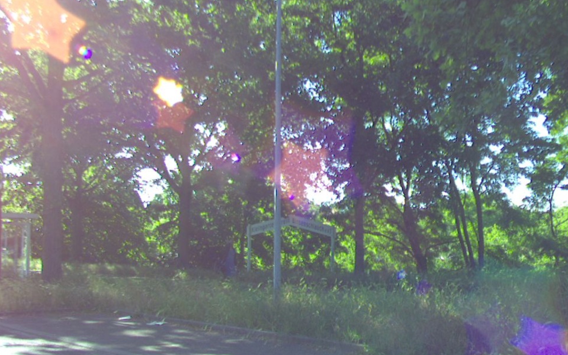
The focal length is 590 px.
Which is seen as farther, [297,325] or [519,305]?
[297,325]

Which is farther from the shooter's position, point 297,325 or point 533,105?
point 533,105

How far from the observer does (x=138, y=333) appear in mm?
10323

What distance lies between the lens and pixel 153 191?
34.1m

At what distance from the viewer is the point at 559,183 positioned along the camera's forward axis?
23168 mm

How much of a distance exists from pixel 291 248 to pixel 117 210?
10.9m

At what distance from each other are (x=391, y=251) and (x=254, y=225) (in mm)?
7017

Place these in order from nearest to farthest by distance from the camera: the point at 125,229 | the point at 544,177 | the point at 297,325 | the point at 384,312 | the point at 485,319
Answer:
the point at 485,319, the point at 384,312, the point at 297,325, the point at 544,177, the point at 125,229

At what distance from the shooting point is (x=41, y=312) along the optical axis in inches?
516

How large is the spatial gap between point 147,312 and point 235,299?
1.88 meters

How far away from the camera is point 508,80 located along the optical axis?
15.0ft

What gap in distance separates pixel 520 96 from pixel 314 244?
55.3 ft

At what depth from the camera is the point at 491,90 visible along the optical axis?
4.73 m

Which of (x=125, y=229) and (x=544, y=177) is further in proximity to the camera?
(x=125, y=229)

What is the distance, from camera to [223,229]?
2781 cm

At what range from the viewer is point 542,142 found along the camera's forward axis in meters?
22.6

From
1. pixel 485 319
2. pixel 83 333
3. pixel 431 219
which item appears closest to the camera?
pixel 485 319

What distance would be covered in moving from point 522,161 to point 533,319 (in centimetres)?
1845

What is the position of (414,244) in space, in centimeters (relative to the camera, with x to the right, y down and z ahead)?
(567, 278, 2507)

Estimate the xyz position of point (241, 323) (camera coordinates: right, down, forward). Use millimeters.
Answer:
(-715, 2461, 10174)

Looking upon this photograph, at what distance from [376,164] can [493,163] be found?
8.47m

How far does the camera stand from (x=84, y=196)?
37.2m

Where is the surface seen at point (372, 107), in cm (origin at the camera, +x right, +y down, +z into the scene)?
(255, -193, 1694)
